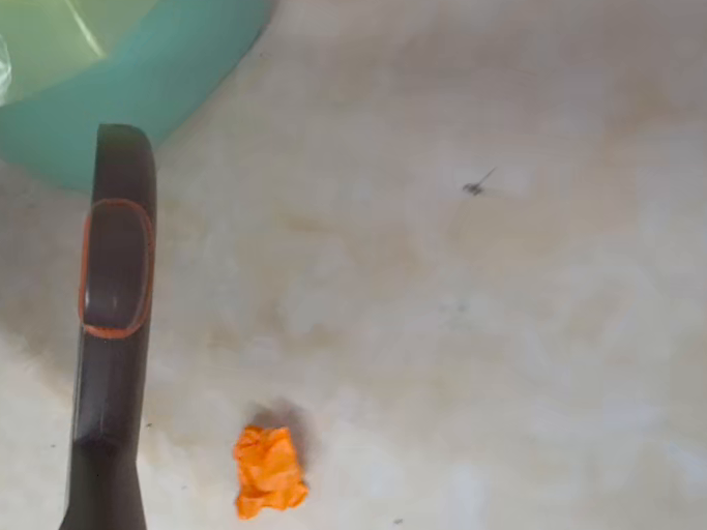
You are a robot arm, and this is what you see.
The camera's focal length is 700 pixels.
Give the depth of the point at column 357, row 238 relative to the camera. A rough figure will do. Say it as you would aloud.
Fifteen inches
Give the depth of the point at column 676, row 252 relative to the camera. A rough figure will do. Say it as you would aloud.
Fifteen inches
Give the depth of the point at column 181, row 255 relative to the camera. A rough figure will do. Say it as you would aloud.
Sixteen inches
